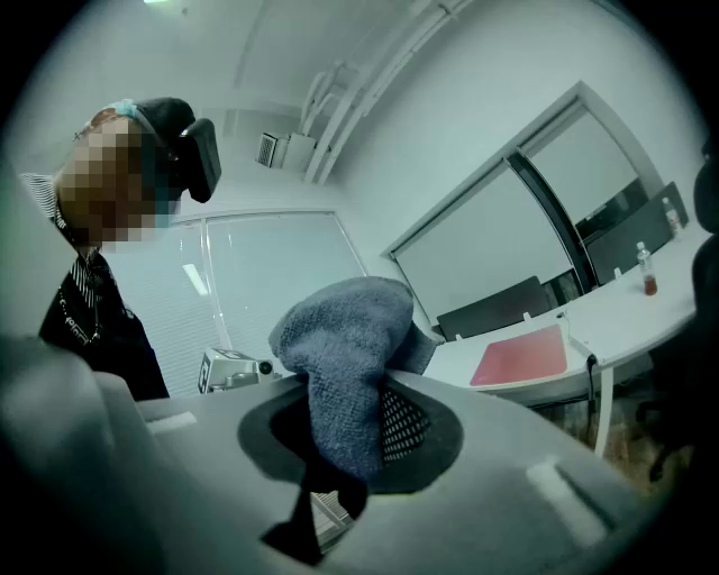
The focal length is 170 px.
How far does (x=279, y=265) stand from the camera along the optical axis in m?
1.084

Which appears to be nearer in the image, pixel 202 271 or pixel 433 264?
pixel 202 271

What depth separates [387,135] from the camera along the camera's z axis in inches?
47.76

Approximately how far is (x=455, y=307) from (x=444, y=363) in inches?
21.32

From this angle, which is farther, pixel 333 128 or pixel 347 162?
pixel 347 162

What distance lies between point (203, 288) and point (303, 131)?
5.298ft

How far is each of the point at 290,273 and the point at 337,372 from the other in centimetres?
113.1

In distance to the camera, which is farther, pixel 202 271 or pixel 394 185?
pixel 394 185

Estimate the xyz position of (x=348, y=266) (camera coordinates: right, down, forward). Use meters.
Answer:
(-0.088, -0.164, 1.399)

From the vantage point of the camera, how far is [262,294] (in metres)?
0.951

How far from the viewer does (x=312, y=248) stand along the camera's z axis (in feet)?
4.211

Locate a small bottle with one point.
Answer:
[647, 274]

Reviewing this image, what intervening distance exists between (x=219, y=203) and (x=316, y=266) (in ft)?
3.034

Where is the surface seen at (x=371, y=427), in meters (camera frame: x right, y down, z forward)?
(0.007, 0.078, 0.078)

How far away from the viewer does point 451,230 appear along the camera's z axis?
3.936 feet

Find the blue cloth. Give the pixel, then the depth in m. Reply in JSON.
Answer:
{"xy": [336, 336], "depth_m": 0.089}

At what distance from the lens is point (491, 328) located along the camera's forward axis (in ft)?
3.196

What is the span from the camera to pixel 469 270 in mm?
1165

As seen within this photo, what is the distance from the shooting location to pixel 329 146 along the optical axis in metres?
1.387
